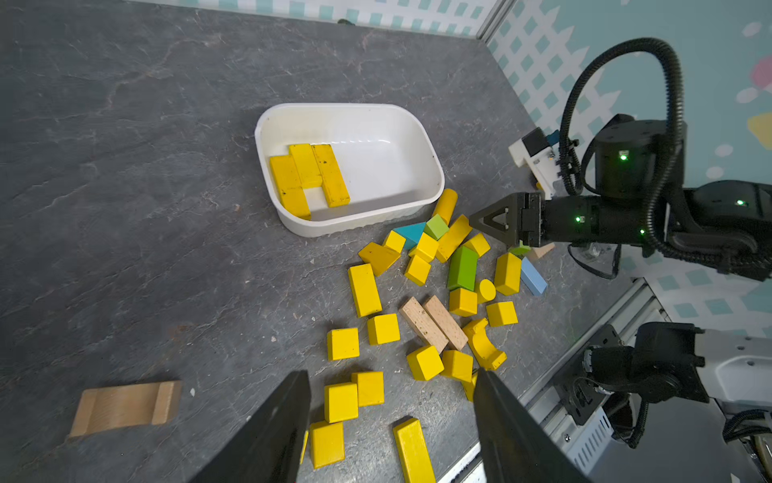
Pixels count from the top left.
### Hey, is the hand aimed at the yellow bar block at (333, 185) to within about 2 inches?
No

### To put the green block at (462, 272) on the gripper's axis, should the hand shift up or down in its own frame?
To aim directly at the green block at (462, 272), the end effector must shift, in its own frame, down.

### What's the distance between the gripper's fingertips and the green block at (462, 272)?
It's 12.6 inches.

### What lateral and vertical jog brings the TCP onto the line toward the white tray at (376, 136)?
Shift 0.8 inches to the left and 0.9 inches up.

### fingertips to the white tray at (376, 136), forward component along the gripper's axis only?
15.9 inches more.

